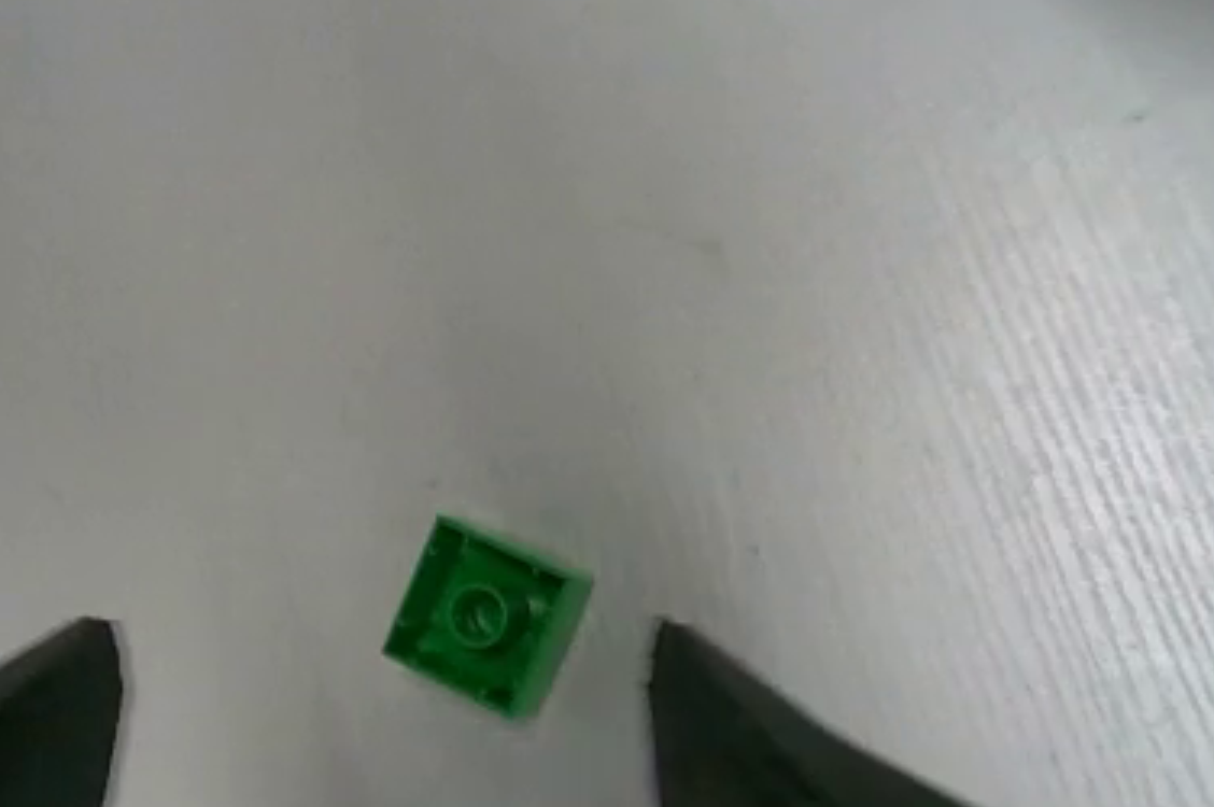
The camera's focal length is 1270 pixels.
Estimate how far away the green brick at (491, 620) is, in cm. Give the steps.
Actual span ≈ 3.4 cm
Edges: (411, 586), (562, 651)
Span in pixels = sqrt((562 - 411)^2 + (651 - 586)^2) = 164 px
Depth = focal length * actual span / span in pixels = 1270 * 3.4 / 164 = 26.3 cm
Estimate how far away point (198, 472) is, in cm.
30.9
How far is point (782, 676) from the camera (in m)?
0.258
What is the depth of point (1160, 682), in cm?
23.4
